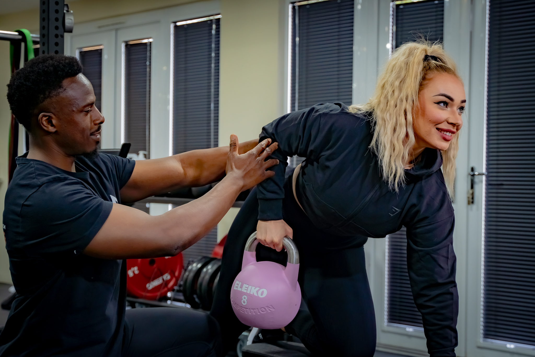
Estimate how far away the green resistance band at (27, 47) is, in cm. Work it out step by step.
Edge pixels: (26, 29), (11, 71)
True span ≈ 22.0 cm
Span in pixels = √((26 - 11)² + (71 - 29)²) = 45 px
Focal length ≈ 400 px
Distance from the camera = focal length × true span / span in pixels = 400 × 22.0 / 45 = 195.6 cm
